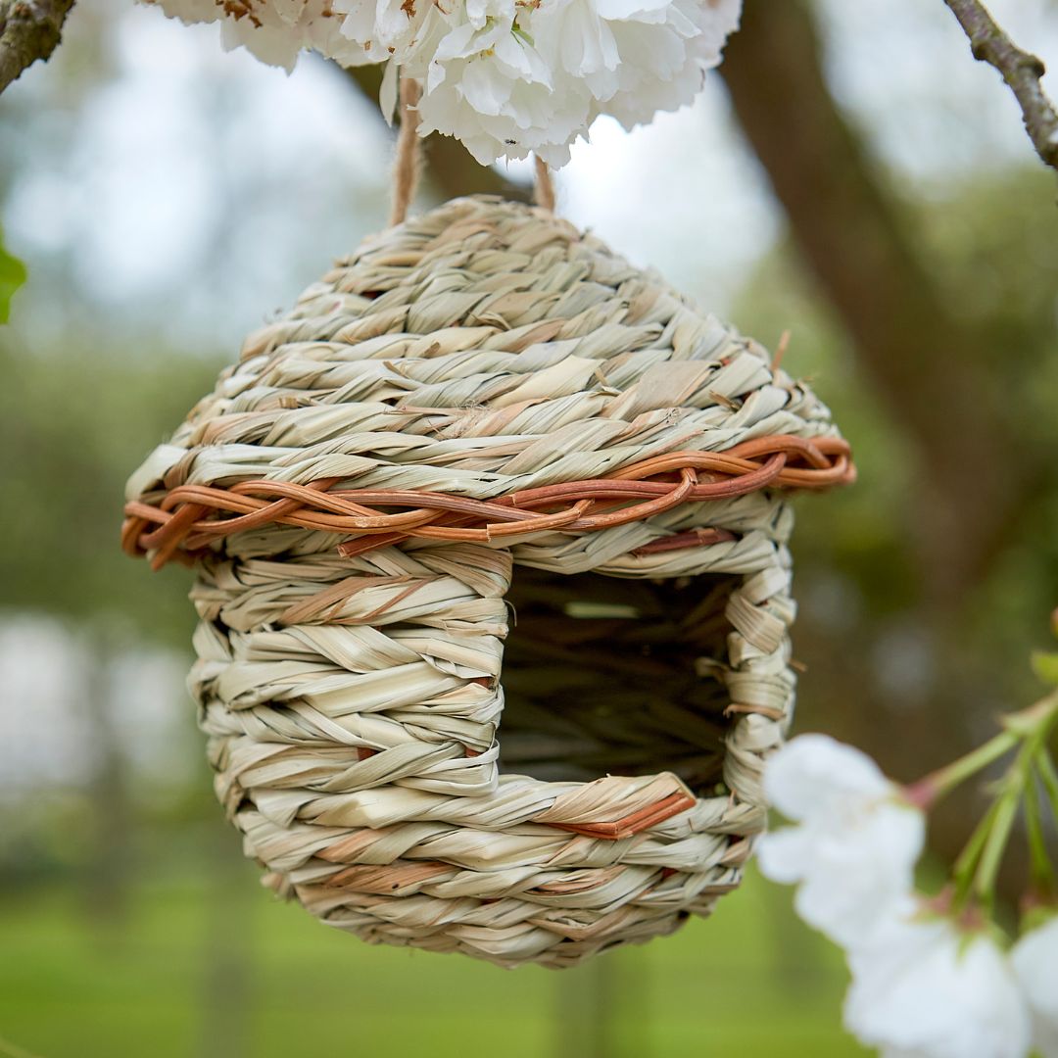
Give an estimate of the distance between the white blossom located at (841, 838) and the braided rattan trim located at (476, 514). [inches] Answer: 5.6 inches
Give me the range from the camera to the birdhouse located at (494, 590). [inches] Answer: 17.7 inches
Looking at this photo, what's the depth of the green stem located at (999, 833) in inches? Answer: 12.1 inches
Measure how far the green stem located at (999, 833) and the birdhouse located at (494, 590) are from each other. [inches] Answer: 6.7 inches
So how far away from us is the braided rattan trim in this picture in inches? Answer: 17.0 inches
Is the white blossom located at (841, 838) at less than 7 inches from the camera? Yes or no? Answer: no
